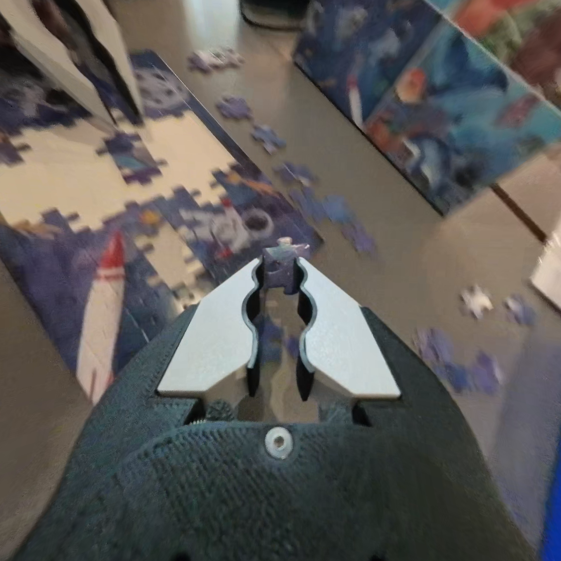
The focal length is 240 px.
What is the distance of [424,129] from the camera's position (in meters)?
0.258

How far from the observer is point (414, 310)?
22.6 centimetres

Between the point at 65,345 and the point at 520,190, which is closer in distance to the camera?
the point at 65,345

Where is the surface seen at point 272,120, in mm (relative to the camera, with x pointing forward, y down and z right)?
(275, -186, -9)

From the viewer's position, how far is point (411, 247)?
0.830ft

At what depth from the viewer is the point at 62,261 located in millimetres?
174

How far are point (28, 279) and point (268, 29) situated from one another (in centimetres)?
41.6

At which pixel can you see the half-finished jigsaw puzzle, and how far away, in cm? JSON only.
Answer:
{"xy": [91, 242], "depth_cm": 18.3}

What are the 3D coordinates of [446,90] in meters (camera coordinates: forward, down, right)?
(0.236, -0.191, 0.167)

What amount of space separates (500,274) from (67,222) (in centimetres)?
42.6

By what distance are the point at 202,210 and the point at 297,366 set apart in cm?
15.8

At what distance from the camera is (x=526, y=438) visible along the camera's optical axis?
0.670 ft

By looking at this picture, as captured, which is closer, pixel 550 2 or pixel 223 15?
pixel 550 2

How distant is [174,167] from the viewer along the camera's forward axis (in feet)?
0.733

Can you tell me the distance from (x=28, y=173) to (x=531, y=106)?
1.406ft

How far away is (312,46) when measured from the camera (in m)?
0.298

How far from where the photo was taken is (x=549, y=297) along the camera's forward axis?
266mm

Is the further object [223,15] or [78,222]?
[223,15]
